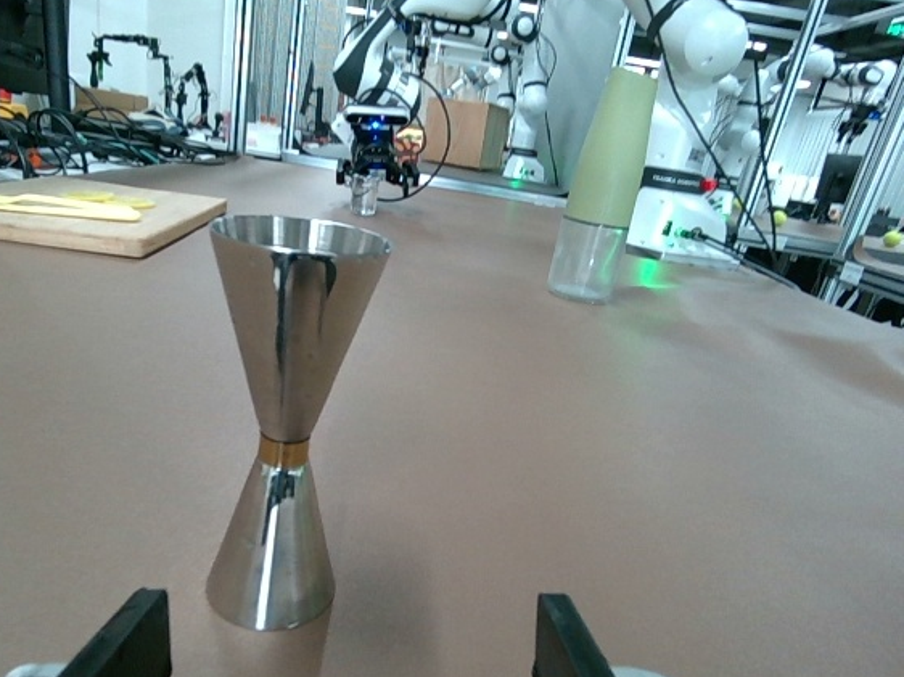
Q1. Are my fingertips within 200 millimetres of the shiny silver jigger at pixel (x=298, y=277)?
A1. yes

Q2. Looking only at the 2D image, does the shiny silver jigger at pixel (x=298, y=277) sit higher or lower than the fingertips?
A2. higher

